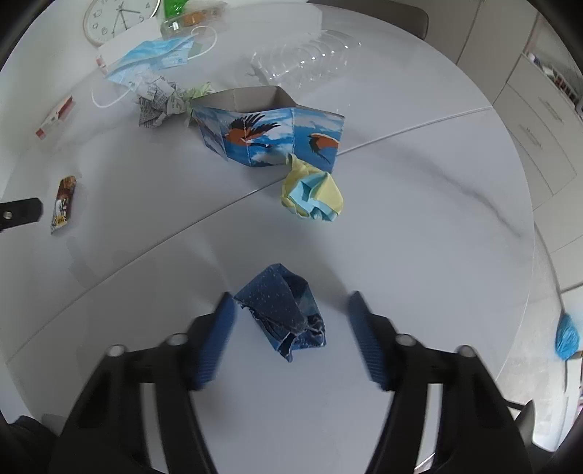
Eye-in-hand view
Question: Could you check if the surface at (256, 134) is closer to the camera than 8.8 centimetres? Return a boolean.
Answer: false

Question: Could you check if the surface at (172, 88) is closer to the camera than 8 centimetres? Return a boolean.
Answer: false

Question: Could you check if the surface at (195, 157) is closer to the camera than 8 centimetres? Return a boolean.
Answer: false

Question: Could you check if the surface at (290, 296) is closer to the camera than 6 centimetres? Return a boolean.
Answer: false

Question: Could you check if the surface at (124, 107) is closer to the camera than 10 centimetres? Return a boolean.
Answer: false

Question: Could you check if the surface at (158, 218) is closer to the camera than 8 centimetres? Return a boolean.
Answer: false

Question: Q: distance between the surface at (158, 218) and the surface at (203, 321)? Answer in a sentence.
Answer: The distance is about 9.5 centimetres.

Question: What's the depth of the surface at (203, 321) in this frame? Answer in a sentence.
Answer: Its depth is about 8.7 centimetres.

